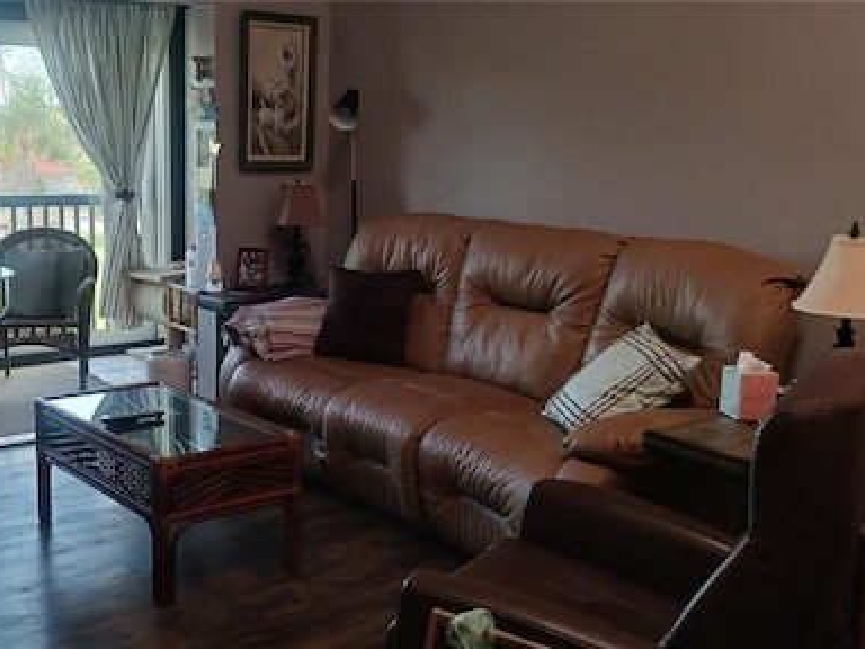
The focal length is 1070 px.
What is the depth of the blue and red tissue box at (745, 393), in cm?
288.1
